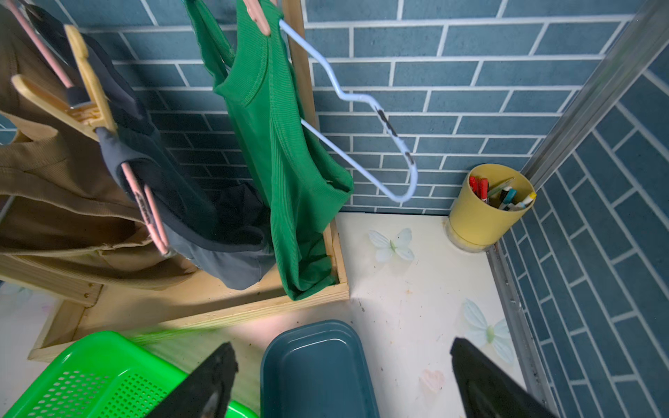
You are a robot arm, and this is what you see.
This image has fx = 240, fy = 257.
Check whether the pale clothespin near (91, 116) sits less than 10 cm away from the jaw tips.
no

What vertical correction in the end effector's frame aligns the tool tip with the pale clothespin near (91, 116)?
7.4 cm up

